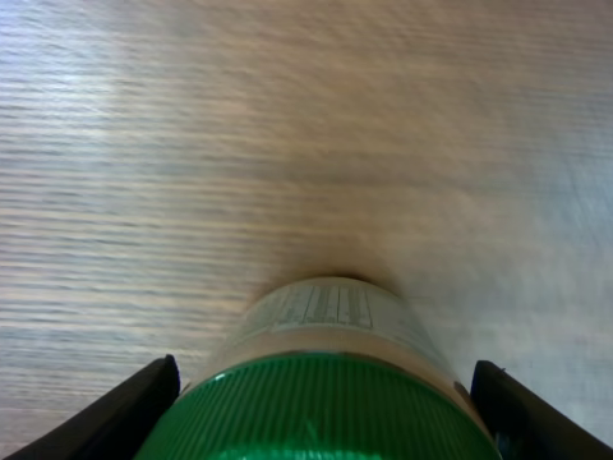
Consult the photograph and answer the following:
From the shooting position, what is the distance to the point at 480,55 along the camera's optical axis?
106 mm

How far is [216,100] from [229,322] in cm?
6.7

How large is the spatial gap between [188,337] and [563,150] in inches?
4.95

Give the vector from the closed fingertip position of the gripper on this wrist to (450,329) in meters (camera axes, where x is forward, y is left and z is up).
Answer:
(0.036, -0.042, 0.003)

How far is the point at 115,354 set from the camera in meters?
0.136

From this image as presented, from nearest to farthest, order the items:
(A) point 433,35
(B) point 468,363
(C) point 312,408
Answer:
(C) point 312,408, (A) point 433,35, (B) point 468,363

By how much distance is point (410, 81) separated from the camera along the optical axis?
0.109 meters

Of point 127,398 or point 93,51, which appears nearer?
point 127,398

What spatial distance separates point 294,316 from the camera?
0.092 meters

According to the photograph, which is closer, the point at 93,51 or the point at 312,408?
the point at 312,408

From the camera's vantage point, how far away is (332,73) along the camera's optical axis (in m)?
0.109

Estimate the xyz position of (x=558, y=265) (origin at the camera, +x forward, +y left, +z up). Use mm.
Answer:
(123, -77, -11)

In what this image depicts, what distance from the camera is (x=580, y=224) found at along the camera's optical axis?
119 millimetres

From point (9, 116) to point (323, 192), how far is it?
8.8 centimetres

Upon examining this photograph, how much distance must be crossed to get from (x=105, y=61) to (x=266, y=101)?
0.043 metres

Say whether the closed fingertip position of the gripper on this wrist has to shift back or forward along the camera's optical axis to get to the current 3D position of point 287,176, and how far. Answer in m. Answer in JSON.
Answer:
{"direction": "forward", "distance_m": 0.023}

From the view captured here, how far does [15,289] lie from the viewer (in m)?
0.130

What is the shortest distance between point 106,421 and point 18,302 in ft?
0.287

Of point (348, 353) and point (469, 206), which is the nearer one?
point (348, 353)

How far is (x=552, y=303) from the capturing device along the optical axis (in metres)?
0.127

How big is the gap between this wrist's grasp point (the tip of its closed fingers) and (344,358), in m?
0.029

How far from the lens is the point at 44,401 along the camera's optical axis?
142 mm

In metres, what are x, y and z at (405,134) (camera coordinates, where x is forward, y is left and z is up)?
(0.113, -0.027, 0.026)

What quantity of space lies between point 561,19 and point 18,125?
14.7 centimetres

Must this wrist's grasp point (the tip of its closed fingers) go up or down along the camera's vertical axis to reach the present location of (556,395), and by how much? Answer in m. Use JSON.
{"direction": "down", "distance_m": 0.022}

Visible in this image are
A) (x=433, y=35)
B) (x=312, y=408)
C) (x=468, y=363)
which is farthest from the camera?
(x=468, y=363)

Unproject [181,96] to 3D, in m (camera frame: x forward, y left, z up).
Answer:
(0.112, 0.033, 0.036)
